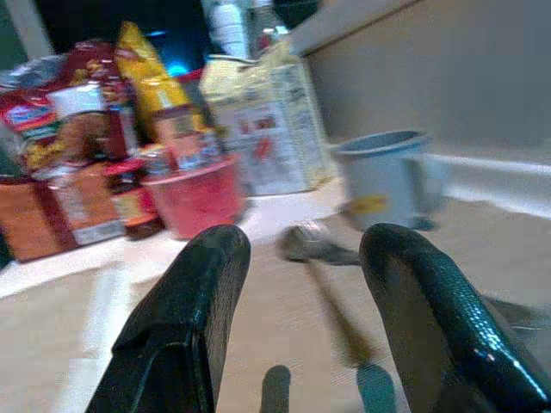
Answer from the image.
Compute the depth of the spot at pixel [53, 330] in camera coordinates. (in cm)
=> 28.8
Find the real distance, not the image one, between the spot at pixel [29, 204] and the spoon located at [310, 245]. (in cm)
=> 41.2
what depth is the spot at pixel [29, 204] at
(in cm)
=> 48.0
whats closer to the camera the spoon located at [310, 245] or the spot at pixel [318, 348]
=> spot at pixel [318, 348]
i need the depth for the spot at pixel [322, 357]
(in cm)
=> 18.9
